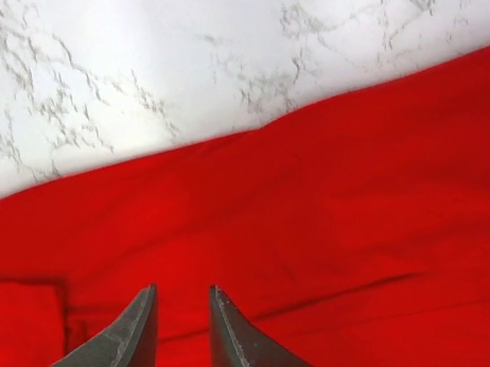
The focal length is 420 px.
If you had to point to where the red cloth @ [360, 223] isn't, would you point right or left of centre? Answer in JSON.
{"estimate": "left"}
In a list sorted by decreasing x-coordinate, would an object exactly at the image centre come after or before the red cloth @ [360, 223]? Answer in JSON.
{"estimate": "after"}
